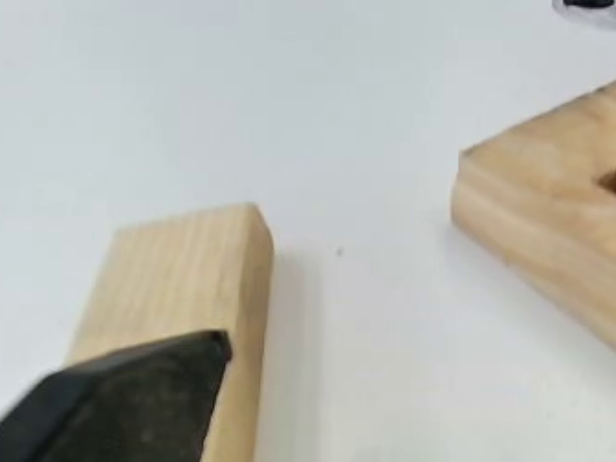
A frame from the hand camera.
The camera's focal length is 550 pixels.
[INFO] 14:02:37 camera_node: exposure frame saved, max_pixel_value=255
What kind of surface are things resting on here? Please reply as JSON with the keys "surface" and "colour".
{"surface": "plain, flat surface", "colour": "white"}
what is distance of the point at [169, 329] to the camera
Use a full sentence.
Relative to the camera, the point at [169, 329] sits at a depth of 5.1 inches.
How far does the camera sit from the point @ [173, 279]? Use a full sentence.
Measured from the camera, the point @ [173, 279] is 5.9 inches away.
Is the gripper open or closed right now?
I can't tell for sure, since only one finger is clearly in view.
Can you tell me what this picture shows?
It's a slightly blurry close-up of two pale wooden pieces on a plain white surface, with a black gripper finger reaching in at the lower left and a small part of something dark and shiny at the top right.
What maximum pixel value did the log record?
It recorded 255.
